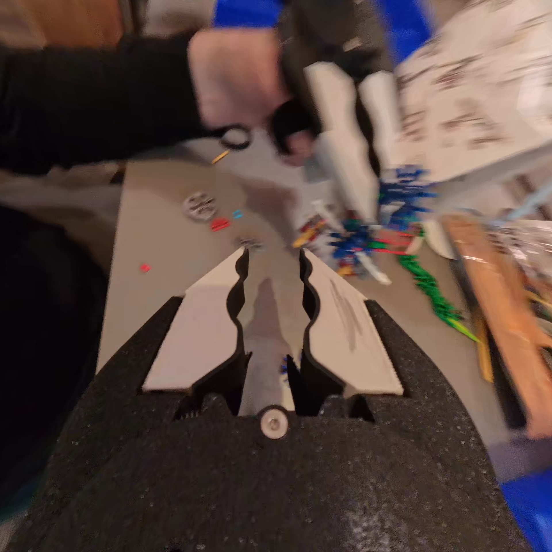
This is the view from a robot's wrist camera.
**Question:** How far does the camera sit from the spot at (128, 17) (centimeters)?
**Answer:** 38.0 centimeters

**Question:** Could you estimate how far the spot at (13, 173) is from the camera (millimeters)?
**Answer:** 263 millimeters

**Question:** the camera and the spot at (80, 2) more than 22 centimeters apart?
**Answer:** Yes

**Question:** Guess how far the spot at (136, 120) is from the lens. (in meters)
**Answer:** 0.240 meters

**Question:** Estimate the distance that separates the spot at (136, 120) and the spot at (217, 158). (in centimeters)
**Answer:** 9.3 centimeters

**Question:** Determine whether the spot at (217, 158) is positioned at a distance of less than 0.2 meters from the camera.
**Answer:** No

